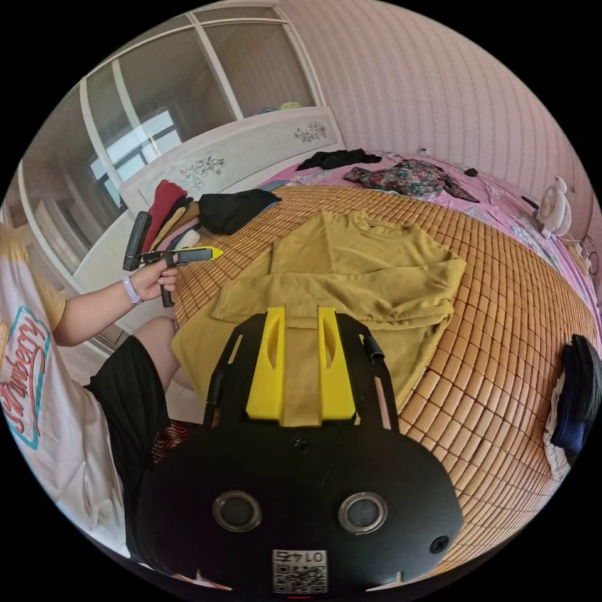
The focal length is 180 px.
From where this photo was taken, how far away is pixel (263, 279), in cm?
41.5
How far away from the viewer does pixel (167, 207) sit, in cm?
56.0
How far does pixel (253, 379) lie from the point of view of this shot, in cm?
7.0
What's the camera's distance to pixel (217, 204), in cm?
62.8
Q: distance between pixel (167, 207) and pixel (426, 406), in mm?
1027
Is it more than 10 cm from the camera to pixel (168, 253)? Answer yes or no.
yes
